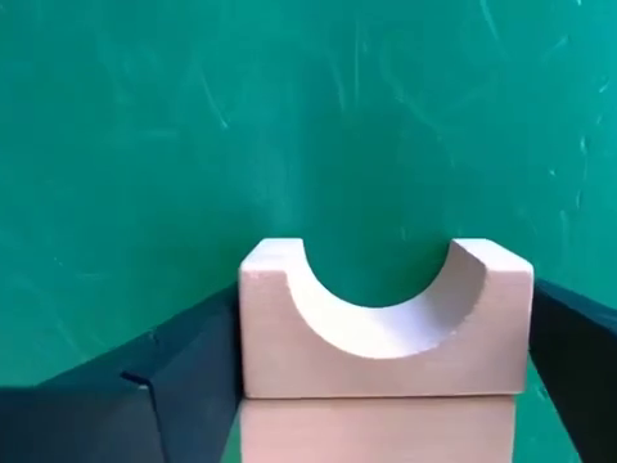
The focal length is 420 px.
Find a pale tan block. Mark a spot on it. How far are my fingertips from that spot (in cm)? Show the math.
Where the fingertips would meet: at (401, 301), depth ≈ 10.9 cm
Pale tan block: at (437, 346), depth ≈ 8.6 cm
Ahead = object depth - fingertip depth = 8.6 - 10.9 = -2.3 cm
Right of the fingertips ≈ 0.5 cm
Down from the fingertips ≈ 0.5 cm
Distance = √(ahead² + right² + down²) = √((-2.3)² + 0.5² + 0.5²) = 2.4 cm
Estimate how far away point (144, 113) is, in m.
0.107
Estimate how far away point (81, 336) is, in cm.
11.5
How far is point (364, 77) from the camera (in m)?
0.109
